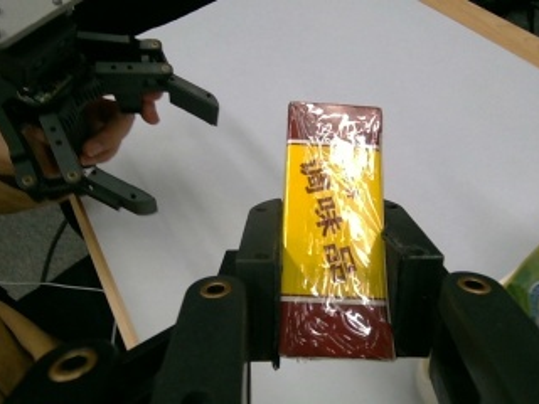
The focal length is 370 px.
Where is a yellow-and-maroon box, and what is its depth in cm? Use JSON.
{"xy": [334, 281], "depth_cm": 8.6}
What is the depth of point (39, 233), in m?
1.165
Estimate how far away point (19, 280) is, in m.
1.091
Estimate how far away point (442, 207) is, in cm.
33.9
